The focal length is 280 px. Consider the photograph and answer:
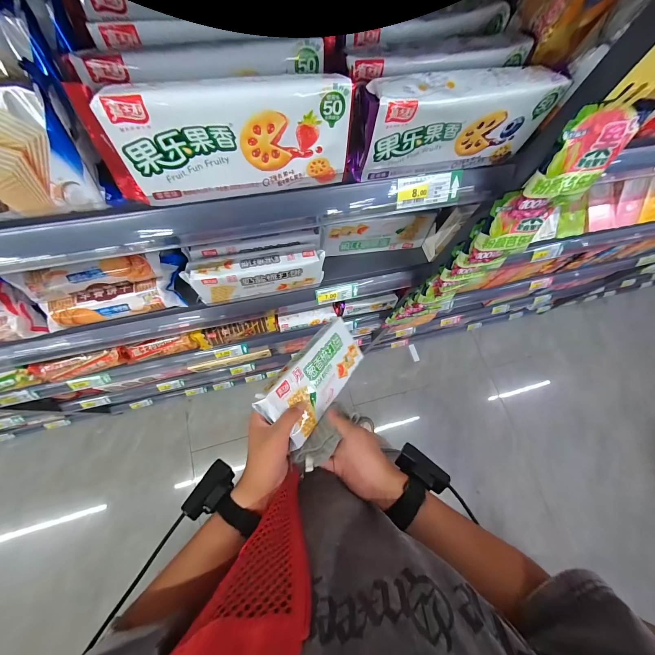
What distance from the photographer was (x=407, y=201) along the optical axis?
0.369m

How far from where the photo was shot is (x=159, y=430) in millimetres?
1341

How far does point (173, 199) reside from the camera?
303 millimetres

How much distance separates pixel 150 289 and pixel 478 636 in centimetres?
58.4

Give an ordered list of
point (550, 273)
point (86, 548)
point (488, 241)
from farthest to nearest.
1. point (86, 548)
2. point (550, 273)
3. point (488, 241)

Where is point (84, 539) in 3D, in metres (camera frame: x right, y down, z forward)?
(-1.091, 0.951, 1.258)

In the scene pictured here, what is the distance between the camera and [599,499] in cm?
127.3

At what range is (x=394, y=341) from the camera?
134.2 cm

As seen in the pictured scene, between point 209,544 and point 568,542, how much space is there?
1.660 meters

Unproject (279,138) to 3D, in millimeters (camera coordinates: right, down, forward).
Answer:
(-48, -188, 279)

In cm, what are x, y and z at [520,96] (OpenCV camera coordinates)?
(19.7, -23.6, 28.7)

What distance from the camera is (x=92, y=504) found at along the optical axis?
50.67 inches

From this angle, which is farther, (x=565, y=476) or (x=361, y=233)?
(x=565, y=476)

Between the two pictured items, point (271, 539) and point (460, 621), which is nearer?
point (460, 621)

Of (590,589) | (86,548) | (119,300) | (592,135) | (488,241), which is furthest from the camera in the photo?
(86,548)

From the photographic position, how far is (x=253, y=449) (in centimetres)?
39.1

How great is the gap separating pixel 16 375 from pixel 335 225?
0.849 metres

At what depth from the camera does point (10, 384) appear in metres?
0.689

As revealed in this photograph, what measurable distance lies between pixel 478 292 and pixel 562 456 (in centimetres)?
94.8

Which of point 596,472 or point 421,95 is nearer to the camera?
point 421,95

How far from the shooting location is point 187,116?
245mm

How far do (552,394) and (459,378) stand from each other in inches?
17.19

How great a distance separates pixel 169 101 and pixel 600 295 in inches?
73.13
